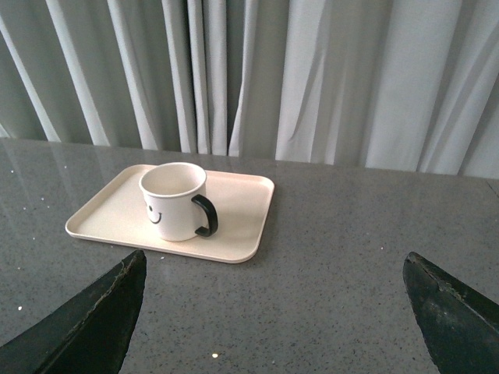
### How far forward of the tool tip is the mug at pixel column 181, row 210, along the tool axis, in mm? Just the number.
272

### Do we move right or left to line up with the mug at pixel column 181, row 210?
left

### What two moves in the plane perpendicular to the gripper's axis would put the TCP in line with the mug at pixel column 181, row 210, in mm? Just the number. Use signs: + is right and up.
(-101, -163)

